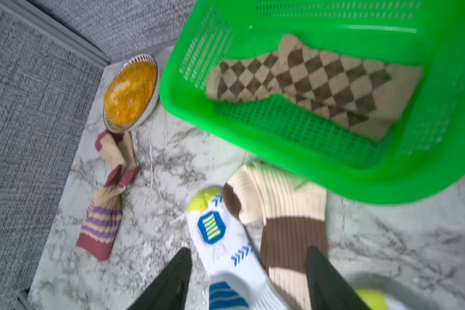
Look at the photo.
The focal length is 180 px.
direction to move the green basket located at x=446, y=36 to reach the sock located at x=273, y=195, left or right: left
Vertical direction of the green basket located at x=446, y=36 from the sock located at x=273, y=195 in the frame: up
